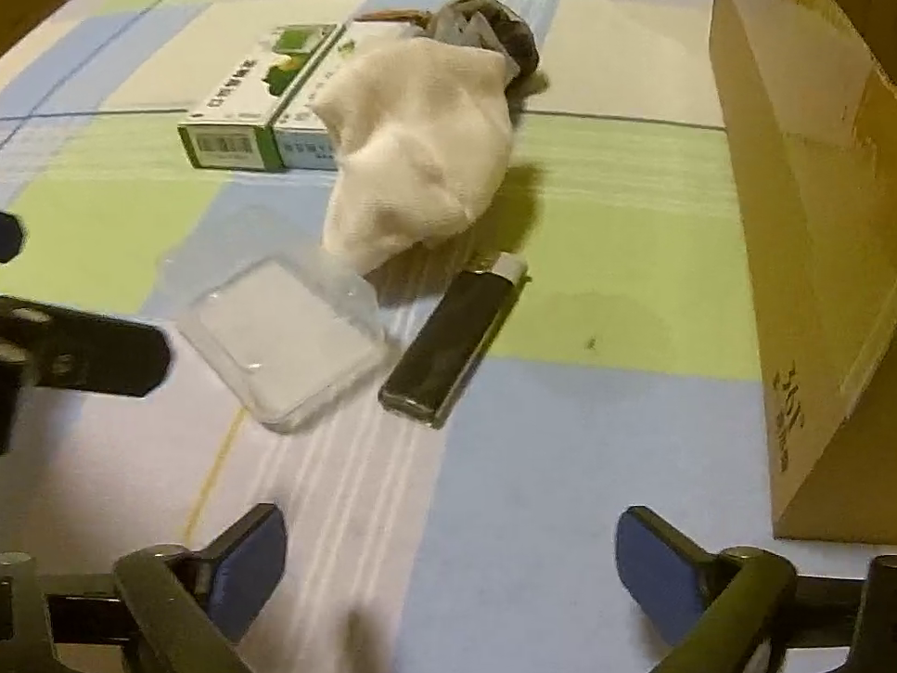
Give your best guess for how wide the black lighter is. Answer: approx. 24 mm
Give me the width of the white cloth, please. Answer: approx. 68 mm
